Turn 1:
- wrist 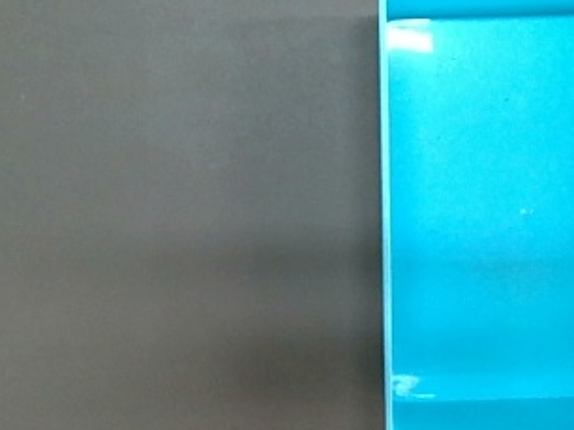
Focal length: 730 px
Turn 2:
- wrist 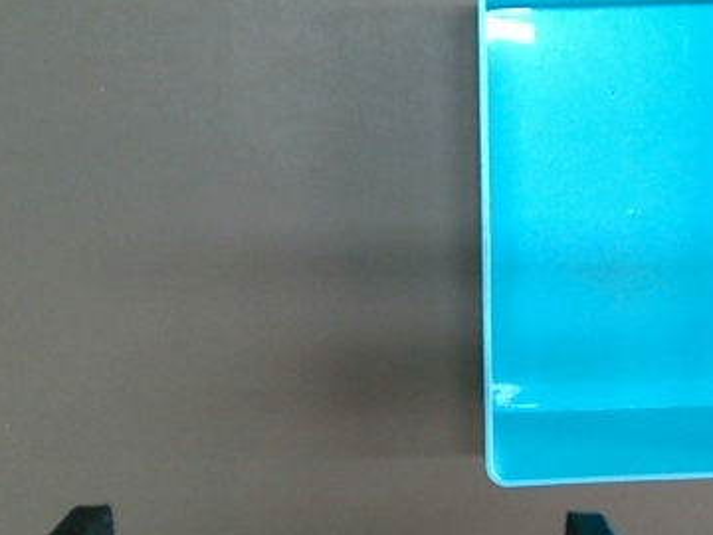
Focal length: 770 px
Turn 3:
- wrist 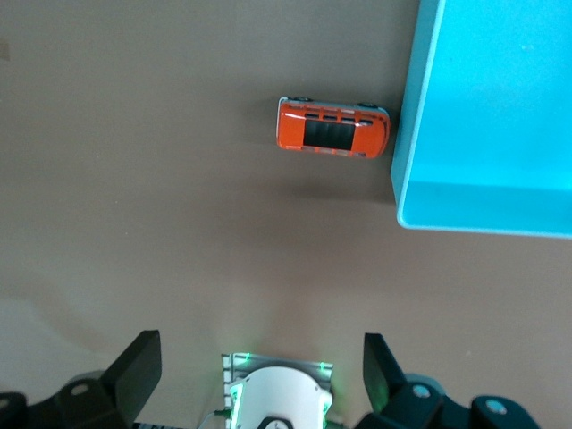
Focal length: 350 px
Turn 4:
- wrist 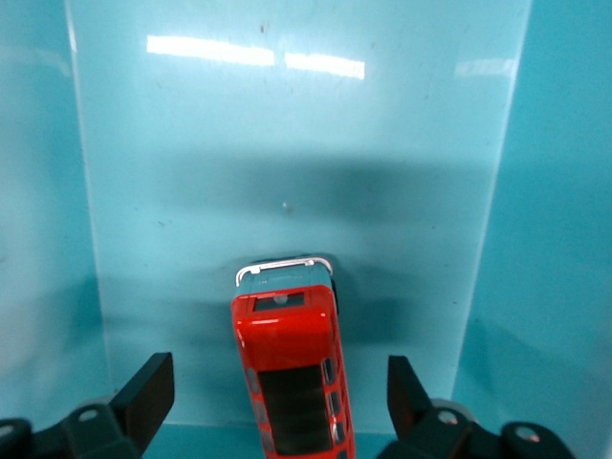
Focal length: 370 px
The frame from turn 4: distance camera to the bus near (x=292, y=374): 162 mm
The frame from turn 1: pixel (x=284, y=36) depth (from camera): 543 mm
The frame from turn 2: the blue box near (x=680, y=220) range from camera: 542 mm
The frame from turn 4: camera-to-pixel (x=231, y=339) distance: 223 mm
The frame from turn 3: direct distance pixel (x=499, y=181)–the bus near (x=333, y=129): 219 mm
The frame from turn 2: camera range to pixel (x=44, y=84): 555 mm
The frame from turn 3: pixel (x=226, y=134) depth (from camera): 410 mm
